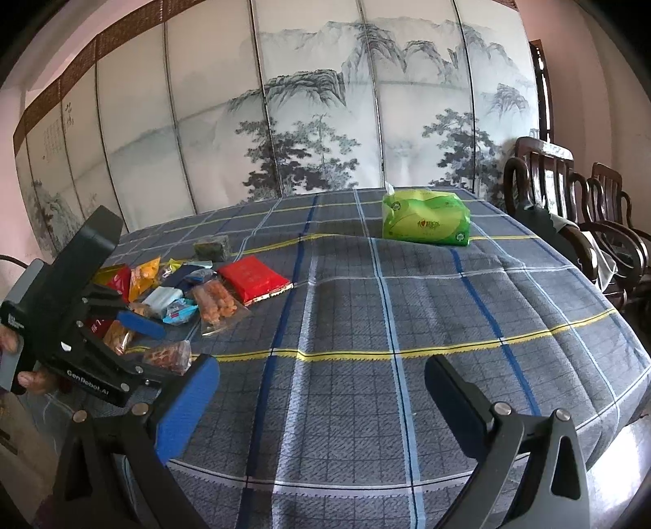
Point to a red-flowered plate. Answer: not in frame
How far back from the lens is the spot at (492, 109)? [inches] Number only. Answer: 30.9
